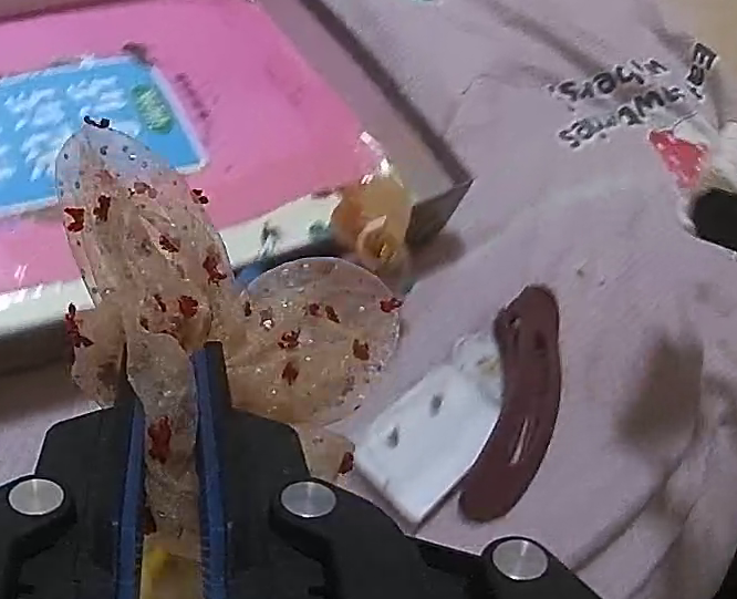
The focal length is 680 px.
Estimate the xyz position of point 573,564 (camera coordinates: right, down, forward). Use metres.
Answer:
(0.089, 0.106, 0.255)

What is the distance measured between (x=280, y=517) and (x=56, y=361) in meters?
0.180

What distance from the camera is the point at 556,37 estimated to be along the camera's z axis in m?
0.475

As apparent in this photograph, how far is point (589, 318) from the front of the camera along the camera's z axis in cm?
33.3

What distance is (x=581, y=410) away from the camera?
0.301m

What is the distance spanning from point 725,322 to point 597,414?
0.129 metres

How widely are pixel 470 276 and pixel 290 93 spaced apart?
0.140m

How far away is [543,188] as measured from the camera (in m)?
0.380

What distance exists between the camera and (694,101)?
0.517m

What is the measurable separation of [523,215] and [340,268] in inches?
8.46

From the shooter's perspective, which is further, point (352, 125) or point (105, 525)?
point (352, 125)

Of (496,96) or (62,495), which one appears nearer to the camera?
(62,495)

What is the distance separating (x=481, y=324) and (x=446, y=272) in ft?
0.102

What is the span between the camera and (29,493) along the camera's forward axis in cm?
7.4

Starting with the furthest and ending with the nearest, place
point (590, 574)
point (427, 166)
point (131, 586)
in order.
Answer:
point (427, 166)
point (590, 574)
point (131, 586)

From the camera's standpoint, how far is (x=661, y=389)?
1.052 ft

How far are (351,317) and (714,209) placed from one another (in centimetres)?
14.5

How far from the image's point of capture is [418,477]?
0.250m

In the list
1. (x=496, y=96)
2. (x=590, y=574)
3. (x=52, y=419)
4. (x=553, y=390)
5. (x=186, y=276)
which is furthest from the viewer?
(x=496, y=96)

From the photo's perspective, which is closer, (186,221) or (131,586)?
(131,586)

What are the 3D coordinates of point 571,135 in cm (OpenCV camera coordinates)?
(13.6, -9.9, 42.2)

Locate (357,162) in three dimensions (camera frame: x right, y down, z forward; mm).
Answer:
(-5, -70, 349)

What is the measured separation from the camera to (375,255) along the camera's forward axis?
0.253 m
